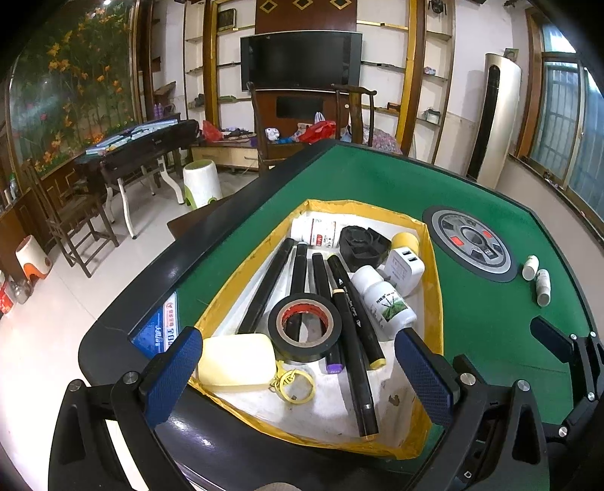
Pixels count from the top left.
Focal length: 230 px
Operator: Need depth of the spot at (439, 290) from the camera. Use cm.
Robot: 18.9cm
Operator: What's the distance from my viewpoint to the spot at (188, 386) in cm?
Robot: 15.4cm
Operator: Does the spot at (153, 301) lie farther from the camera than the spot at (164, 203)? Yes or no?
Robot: no
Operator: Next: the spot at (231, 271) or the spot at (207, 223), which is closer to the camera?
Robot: the spot at (231, 271)
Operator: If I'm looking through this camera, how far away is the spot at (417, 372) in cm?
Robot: 7.7cm
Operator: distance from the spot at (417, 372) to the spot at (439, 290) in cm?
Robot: 14.2cm
